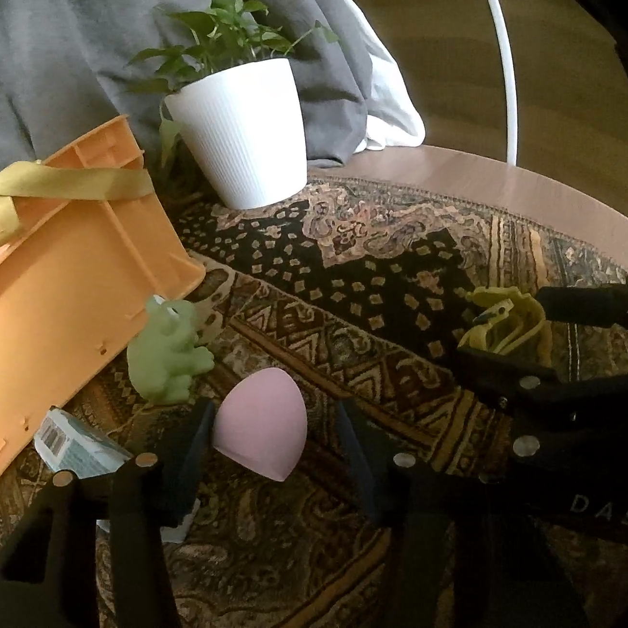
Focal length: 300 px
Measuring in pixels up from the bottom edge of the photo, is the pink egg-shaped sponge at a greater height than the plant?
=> No
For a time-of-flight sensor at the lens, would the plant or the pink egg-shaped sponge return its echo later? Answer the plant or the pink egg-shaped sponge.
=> The plant
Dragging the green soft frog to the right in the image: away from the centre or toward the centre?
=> Toward the centre
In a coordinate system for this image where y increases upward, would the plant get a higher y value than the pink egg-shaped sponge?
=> Yes
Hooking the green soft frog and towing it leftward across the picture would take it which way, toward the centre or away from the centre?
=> Away from the centre
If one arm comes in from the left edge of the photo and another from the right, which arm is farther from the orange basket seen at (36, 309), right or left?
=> Right
